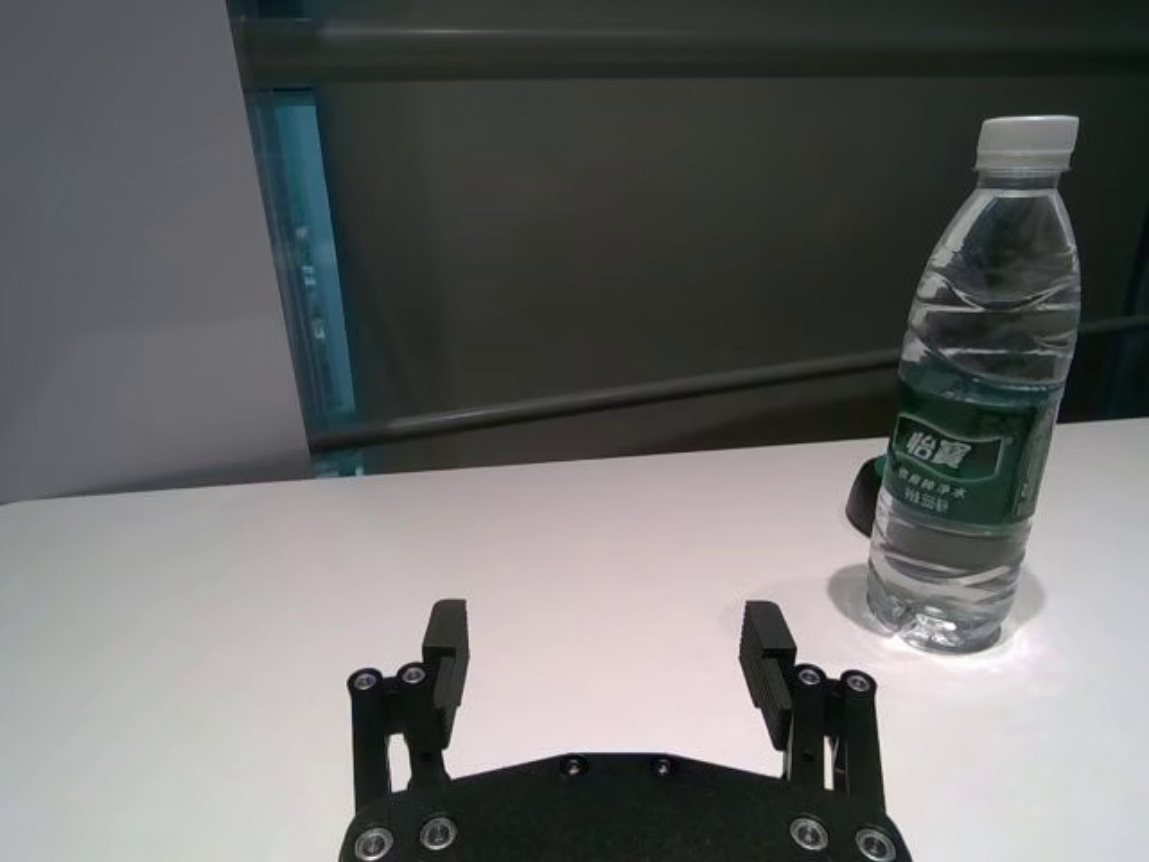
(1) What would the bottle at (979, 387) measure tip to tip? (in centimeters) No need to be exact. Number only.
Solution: 23
